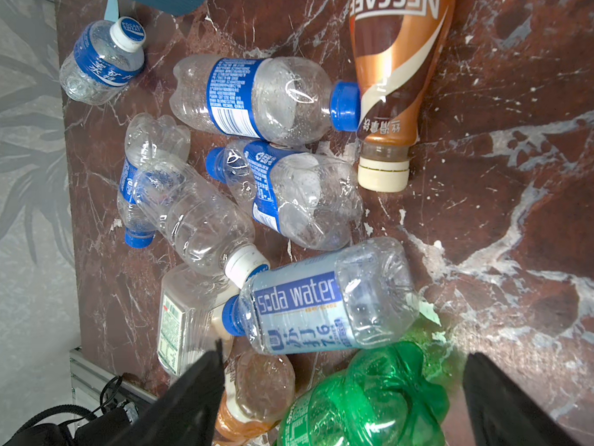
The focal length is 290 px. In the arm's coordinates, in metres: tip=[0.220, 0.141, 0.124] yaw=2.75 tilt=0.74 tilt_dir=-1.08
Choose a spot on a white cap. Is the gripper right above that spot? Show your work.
White cap: pixel (383, 176)
Going straight down, the gripper lands at: (439, 277)
Error right in the image: about -0.025 m
Error up in the image: about 0.060 m
Image right, in the arm's axes = (cos(yaw), sin(yaw)) = (cos(2.75), sin(2.75)) = (-0.924, 0.382)
Image up, in the arm's axes = (-sin(yaw), cos(yaw)) = (-0.382, -0.924)
Move = error right * image right + error up * image up = -0.025 * (-0.924, 0.382) + 0.060 * (-0.382, -0.924) = (0.000, -0.065) m
Target = tip + move = (0.220, 0.141) + (0.000, -0.065) = (0.220, 0.076) m
Distance to move = sqrt(0.000^2 + (-0.065)^2) = 0.065 m
Lined up (within 0.02 m)? 0.065 >= 0.02, so no
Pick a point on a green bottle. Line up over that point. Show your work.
Green bottle: pixel (374, 409)
Going straight down, the gripper lands at: (439, 277)
Error right in the image: about -0.018 m
Error up in the image: about -0.057 m
Image right, in the arm's axes = (cos(yaw), sin(yaw)) = (cos(2.75), sin(2.75)) = (-0.924, 0.382)
Image up, in the arm's axes = (-sin(yaw), cos(yaw)) = (-0.382, -0.924)
Move = error right * image right + error up * image up = -0.018 * (-0.924, 0.382) + (-0.057) * (-0.382, -0.924) = (0.038, 0.046) m
Target = tip + move = (0.220, 0.141) + (0.038, 0.046) = (0.258, 0.187) m
Distance to move = sqrt(0.038^2 + 0.046^2) = 0.060 m
Lined up before moving (within 0.02 m)? 0.060 >= 0.02, so no
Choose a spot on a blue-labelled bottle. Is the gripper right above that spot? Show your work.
Blue-labelled bottle: pixel (334, 301)
Going straight down, the gripper lands at: (439, 277)
Error right in the image: about -0.042 m
Error up in the image: about -0.006 m
Image right, in the arm's axes = (cos(yaw), sin(yaw)) = (cos(2.75), sin(2.75)) = (-0.924, 0.382)
Image up, in the arm's axes = (-sin(yaw), cos(yaw)) = (-0.382, -0.924)
Move = error right * image right + error up * image up = -0.042 * (-0.924, 0.382) + (-0.006) * (-0.382, -0.924) = (0.041, -0.011) m
Target = tip + move = (0.220, 0.141) + (0.041, -0.011) = (0.261, 0.130) m
Distance to move = sqrt(0.041^2 + (-0.011)^2) = 0.042 m
Lined up (within 0.02 m)? 0.042 >= 0.02, so no
